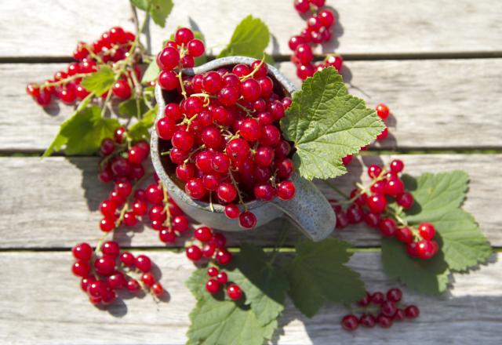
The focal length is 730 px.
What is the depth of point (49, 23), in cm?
42.5
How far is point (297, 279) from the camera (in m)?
0.40
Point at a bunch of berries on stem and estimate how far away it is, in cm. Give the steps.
Position in the image: (384, 214)
Edges: (356, 186), (437, 251)
Apparent size = sqrt((437 - 356)^2 + (251 - 186)^2) = 104 px
True size: about 5.8 cm
Distance = focal length * true size / apparent size = 730 * 5.8 / 104 = 40.7 cm
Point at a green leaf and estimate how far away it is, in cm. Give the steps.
Position in the image: (448, 235)
Edges: (423, 292), (454, 171)
Apparent size = sqrt((454 - 423)^2 + (292 - 171)^2) = 125 px
True size: about 7.0 cm
Distance = focal length * true size / apparent size = 730 * 7.0 / 125 = 40.9 cm
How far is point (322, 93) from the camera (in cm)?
32.3
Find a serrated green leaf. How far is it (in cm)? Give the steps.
Position in the image: (327, 125)
Edges: (320, 178), (335, 69)
Apparent size = sqrt((335 - 320)^2 + (178 - 69)^2) = 110 px
True size: about 4.9 cm
Distance = focal length * true size / apparent size = 730 * 4.9 / 110 = 32.5 cm
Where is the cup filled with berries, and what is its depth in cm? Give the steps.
Position in the image: (229, 143)
Edges: (166, 43), (314, 239)
Apparent size = sqrt((314 - 166)^2 + (239 - 43)^2) = 246 px
True size: about 10.6 cm
Distance = focal length * true size / apparent size = 730 * 10.6 / 246 = 31.5 cm
